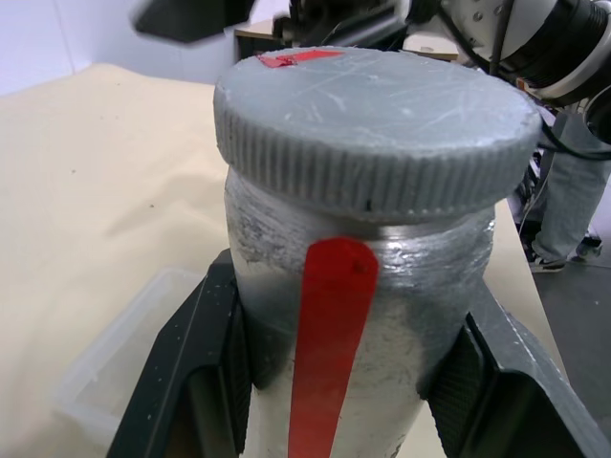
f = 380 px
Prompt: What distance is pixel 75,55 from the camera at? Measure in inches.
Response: 26.3 in

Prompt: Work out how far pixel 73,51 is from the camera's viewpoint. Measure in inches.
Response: 26.1 in

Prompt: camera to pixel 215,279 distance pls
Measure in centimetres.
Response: 7.3 cm

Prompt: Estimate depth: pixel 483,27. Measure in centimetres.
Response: 22.9 cm

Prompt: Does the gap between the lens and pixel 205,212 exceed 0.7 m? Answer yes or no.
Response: no

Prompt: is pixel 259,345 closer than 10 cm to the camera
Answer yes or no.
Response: yes

